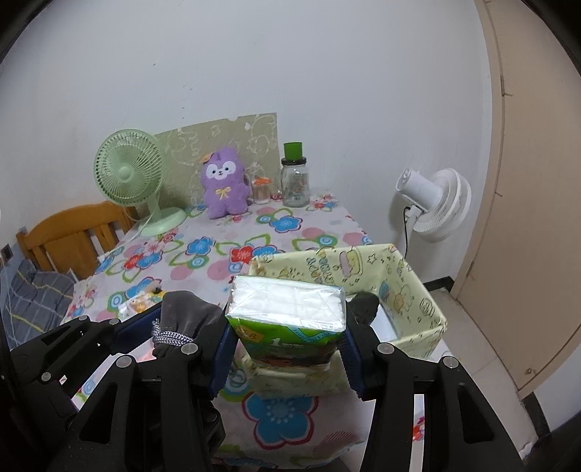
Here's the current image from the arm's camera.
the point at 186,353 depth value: 3 in
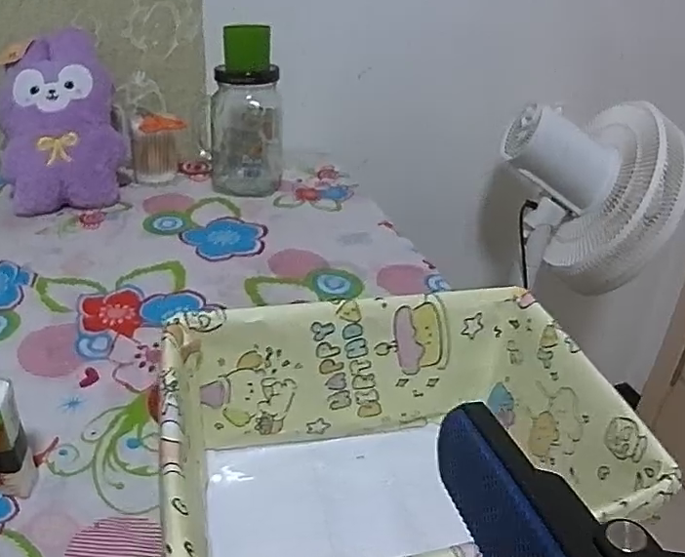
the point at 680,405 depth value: 50 in
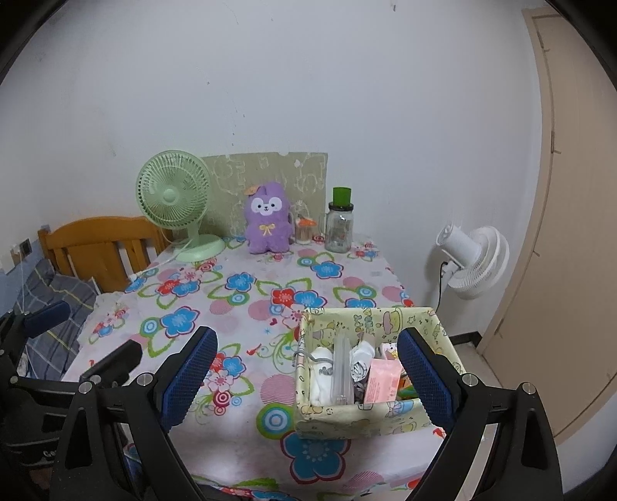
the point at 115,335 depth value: 14 in
